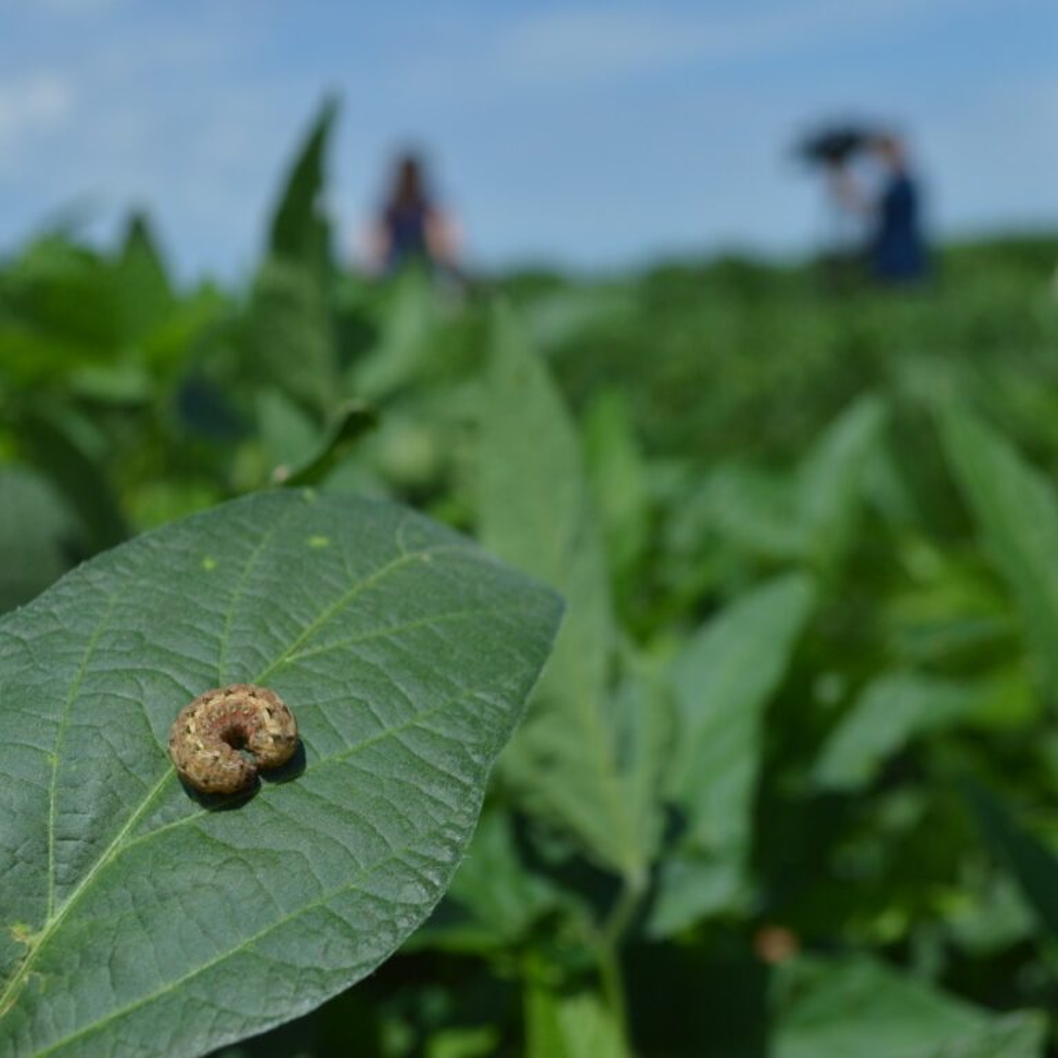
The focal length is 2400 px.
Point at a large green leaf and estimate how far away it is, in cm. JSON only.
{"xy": [577, 568], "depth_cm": 50.7}
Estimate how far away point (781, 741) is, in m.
0.667
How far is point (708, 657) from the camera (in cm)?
60.4
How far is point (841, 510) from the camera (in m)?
0.738
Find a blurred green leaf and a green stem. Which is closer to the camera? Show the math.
Blurred green leaf: pixel (722, 745), depth ≈ 57.6 cm
Green stem: pixel (615, 952), depth ≈ 51.8 cm
Depths: 51.8 < 57.6
Closer to the camera: green stem
